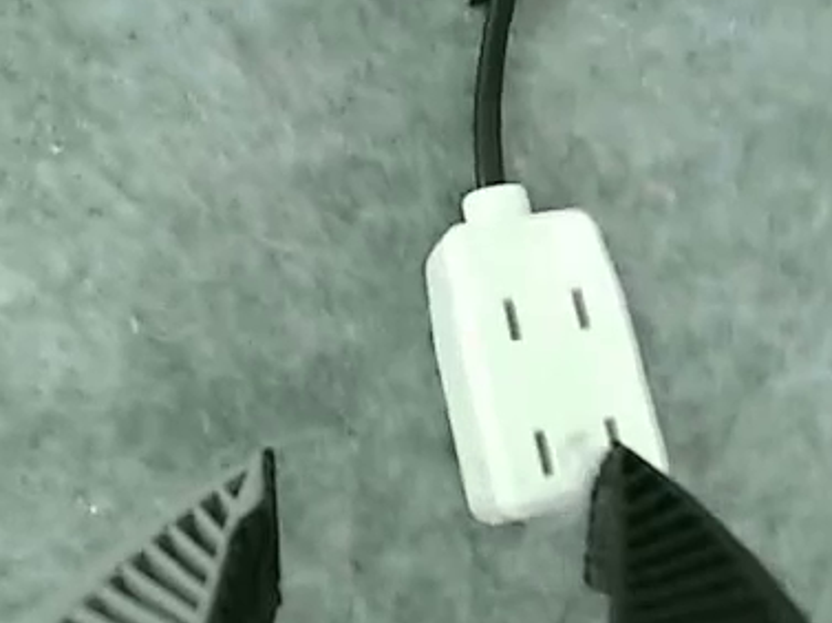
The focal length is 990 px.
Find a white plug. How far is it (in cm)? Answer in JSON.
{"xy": [532, 328], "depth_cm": 16.2}
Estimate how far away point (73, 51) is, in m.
0.176
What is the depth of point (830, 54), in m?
0.203
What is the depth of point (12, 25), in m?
0.175
